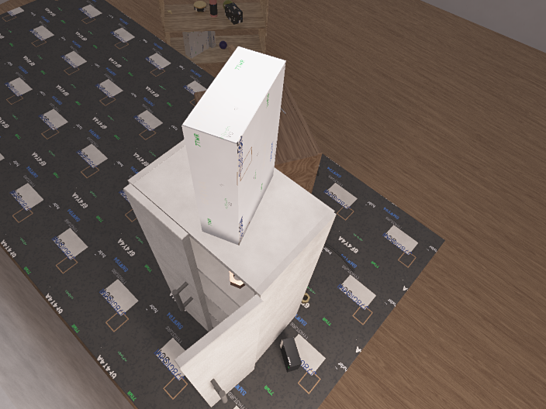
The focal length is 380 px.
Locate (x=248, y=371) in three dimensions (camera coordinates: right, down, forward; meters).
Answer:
(-0.059, 0.406, 0.923)

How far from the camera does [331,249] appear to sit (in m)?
1.17

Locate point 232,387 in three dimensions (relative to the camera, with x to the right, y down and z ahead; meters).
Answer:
(-0.100, 0.448, 0.927)

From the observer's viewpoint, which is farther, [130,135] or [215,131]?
[130,135]

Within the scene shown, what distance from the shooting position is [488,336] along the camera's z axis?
1.79 meters

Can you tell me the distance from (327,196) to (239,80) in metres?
0.89

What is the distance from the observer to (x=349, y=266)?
113.8 centimetres

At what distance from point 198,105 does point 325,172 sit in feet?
3.17

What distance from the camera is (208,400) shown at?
80.0cm

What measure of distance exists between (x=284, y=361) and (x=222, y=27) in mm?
2219

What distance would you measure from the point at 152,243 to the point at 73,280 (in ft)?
1.58

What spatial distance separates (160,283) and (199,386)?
0.50m

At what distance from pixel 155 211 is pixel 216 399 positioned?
0.54 m

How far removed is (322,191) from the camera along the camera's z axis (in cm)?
128.6

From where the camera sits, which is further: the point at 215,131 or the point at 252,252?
the point at 252,252

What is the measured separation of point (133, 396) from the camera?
919 mm

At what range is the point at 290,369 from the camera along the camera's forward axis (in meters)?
0.95

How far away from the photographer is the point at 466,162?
2.37m

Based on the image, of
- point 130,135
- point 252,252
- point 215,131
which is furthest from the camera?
point 130,135

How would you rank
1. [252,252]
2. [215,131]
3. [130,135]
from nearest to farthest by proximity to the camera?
[215,131]
[252,252]
[130,135]

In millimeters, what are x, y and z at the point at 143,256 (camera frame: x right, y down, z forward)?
(-381, 151, 1119)

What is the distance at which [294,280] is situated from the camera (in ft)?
2.19
